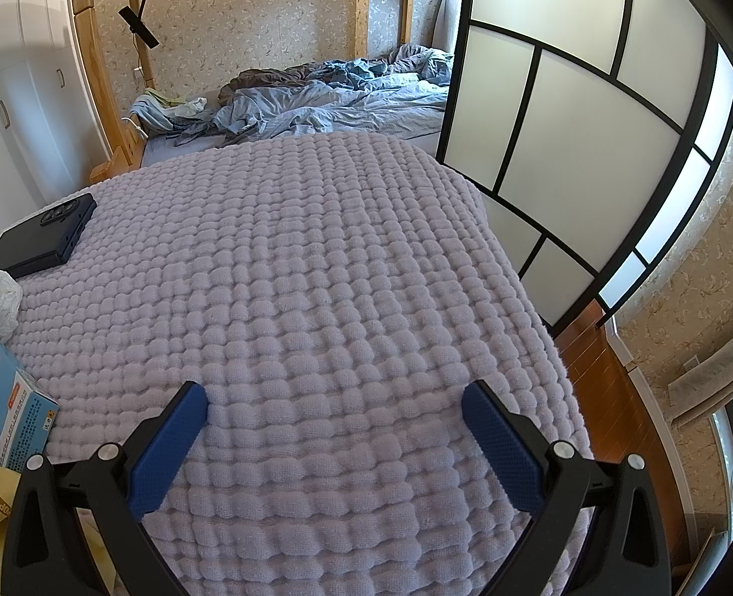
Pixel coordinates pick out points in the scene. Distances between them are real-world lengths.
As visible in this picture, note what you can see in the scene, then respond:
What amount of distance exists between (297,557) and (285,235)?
0.476 feet

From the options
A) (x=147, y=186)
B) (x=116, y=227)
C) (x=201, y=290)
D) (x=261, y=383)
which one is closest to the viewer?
(x=261, y=383)

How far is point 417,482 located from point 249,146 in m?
0.249

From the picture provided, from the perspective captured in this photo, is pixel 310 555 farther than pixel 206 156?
No

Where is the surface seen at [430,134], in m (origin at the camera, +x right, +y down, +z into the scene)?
(0.261, -0.635, 1.072)

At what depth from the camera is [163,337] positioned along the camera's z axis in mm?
115

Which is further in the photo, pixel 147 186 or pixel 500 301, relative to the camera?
pixel 147 186

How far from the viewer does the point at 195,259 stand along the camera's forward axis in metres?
0.142

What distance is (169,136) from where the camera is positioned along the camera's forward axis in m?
1.090

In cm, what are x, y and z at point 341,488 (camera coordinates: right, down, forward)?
(-0.7, 6.4, 8.9)

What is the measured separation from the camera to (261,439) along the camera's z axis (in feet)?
0.316

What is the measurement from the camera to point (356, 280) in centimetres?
14.0

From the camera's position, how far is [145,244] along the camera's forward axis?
0.483 ft

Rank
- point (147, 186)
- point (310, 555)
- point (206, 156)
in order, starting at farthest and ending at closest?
point (206, 156), point (147, 186), point (310, 555)

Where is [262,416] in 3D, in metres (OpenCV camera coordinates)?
(-0.037, 0.043, 0.101)

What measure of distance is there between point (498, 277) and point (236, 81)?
1965mm

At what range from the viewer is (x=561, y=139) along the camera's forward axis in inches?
25.41

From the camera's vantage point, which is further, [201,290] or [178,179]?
[178,179]

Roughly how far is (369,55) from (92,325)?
273.5cm

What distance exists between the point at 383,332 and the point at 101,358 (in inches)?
5.26

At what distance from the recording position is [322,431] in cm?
10.0

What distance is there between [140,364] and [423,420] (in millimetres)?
120

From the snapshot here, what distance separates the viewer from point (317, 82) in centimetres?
128.6
